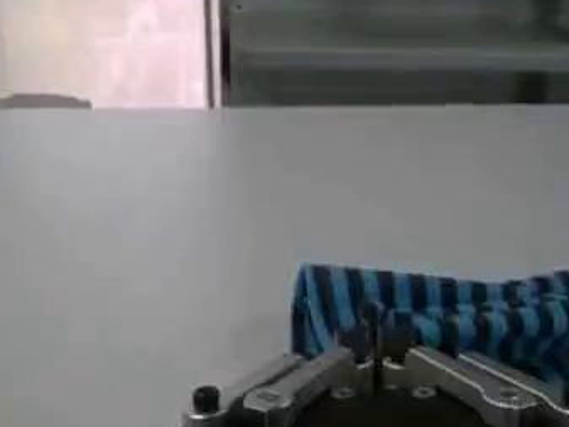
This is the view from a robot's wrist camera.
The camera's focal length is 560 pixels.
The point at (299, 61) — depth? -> It's 44.3 in away.
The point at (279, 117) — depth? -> It's 22.7 in away.
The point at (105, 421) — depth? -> It's 9.5 in away.
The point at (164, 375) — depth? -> It's 10.4 in away.
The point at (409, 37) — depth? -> It's 48.8 in away.
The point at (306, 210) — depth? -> It's 16.0 in away.
